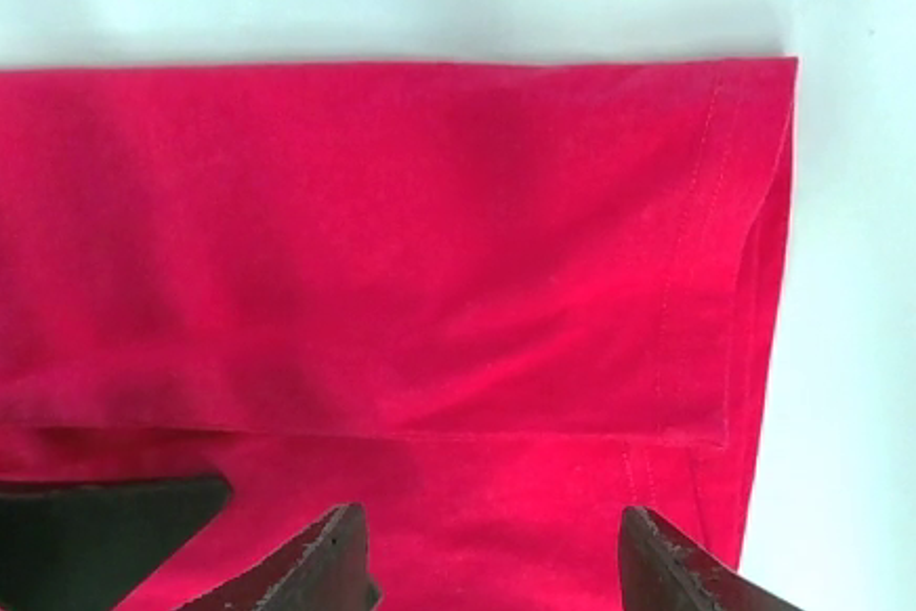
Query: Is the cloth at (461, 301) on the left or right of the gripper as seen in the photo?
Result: Left.
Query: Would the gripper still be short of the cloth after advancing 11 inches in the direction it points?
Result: No.
